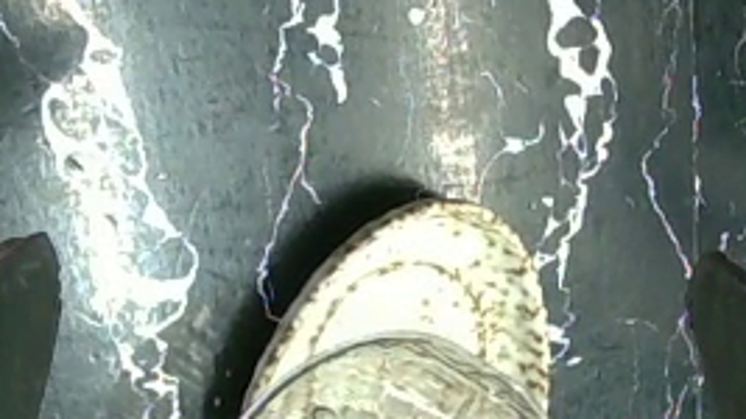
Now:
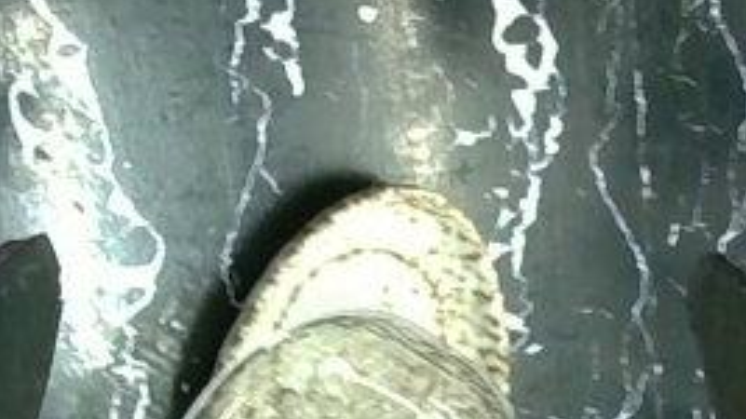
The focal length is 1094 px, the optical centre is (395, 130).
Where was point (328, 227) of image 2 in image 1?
[370, 243]
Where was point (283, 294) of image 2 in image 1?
[321, 310]
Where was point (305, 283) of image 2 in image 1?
[344, 297]
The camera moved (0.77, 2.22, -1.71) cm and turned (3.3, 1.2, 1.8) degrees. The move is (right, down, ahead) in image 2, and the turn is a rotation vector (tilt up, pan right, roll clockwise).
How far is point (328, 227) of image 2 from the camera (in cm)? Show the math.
Same point in image 1: (370, 243)
Lens distortion: small
Corrected for the turn = (370, 243) rotated by (-3.3, -1.2, -1.8) degrees = (351, 308)
Shift in y = 308 - 227 = 81 px
Pixels from centre = 308 - 130 = 178 px
Depth = (focal length * move down - pixels from centre * move ahead) / shift = (1094 * 2.22 - 178 * (-1.71)) / 81 = (2428.68 - (-304.38)) / 81 = 2733.06 / 81 = 33.7 cm
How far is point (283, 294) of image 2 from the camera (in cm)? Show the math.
Same point in image 1: (321, 310)
Lens distortion: small
Corrected for the turn = (321, 310) rotated by (-3.3, -1.2, -1.8) degrees = (304, 378)
Shift in y = 378 - 294 = 84 px
Pixels from centre = 378 - 130 = 248 px
Depth = (focal length * move down - pixels from centre * move ahead) / shift = (1094 * 2.22 - 248 * (-1.71)) / 84 = (2428.68 - (-424.08)) / 84 = 2852.76 / 84 = 34.0 cm
